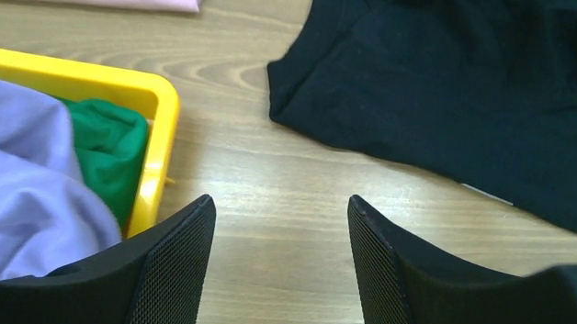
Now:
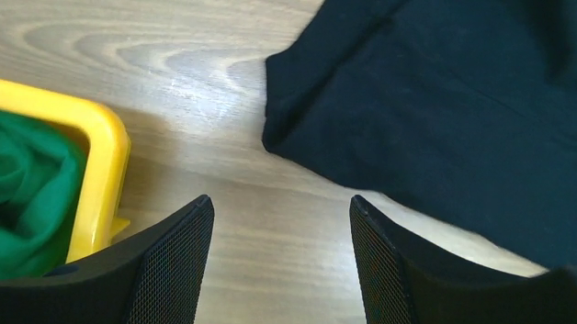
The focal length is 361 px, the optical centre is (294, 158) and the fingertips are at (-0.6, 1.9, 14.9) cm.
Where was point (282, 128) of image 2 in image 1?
[283, 104]
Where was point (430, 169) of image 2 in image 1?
[392, 125]
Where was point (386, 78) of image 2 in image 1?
[352, 67]
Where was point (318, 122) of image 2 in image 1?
[307, 97]
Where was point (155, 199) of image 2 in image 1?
[191, 169]
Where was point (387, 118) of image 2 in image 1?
[356, 93]
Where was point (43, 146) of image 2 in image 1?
[122, 115]
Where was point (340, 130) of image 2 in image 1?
[324, 103]
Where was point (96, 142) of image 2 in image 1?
[162, 100]
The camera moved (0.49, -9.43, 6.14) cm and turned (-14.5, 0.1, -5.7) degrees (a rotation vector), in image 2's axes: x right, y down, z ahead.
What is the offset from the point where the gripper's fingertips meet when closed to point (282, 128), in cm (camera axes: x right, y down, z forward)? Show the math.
Match in image 1: (283, 104)
Lens distortion: small
Without the rotation = (283, 104) rotated by (14.5, -0.1, 5.7) degrees = (292, 4)
Disparity in y = 4 - 128 = -124 px
Pixels from centre = 4 - 158 = -154 px
Depth = (focal length * move down - pixels from centre * move ahead) / disparity = (361 * (-9.43) - (-154) * 6.14) / (-124) = (-3404.23 - (-945.56)) / (-124) = -2458.67 / (-124) = 19.8 cm
Right of the camera = (x - centre x) * depth / focal length = (282 - 294) * 19.8 / 361 = -0.7 cm
Down from the camera = (y - centre y) * depth / focal length = (128 - 158) * 19.8 / 361 = -1.6 cm
Offset = (right, down, depth) - fingertips = (-0.7, -1.6, 19.8) - (-0.6, 1.9, 14.9) = (-0.1, -3.5, 4.9) cm
Between the fingers? no
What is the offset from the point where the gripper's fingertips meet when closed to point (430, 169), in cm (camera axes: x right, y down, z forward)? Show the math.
Match in image 1: (392, 125)
Lens distortion: small
Without the rotation = (392, 125) rotated by (14.5, -0.1, 5.7) degrees = (404, 40)
Disparity in y = 40 - 169 = -129 px
Pixels from centre = 40 - 158 = -118 px
Depth = (focal length * move down - pixels from centre * move ahead) / disparity = (361 * (-9.43) - (-118) * 6.14) / (-129) = (-3404.23 - (-724.52)) / (-129) = -2679.71 / (-129) = 20.8 cm
Right of the camera = (x - centre x) * depth / focal length = (430 - 294) * 20.8 / 361 = 7.8 cm
Down from the camera = (y - centre y) * depth / focal length = (169 - 158) * 20.8 / 361 = 0.6 cm
Offset = (right, down, depth) - fingertips = (7.8, 0.6, 20.8) - (-0.6, 1.9, 14.9) = (8.4, -1.3, 5.9) cm
Between the fingers? no
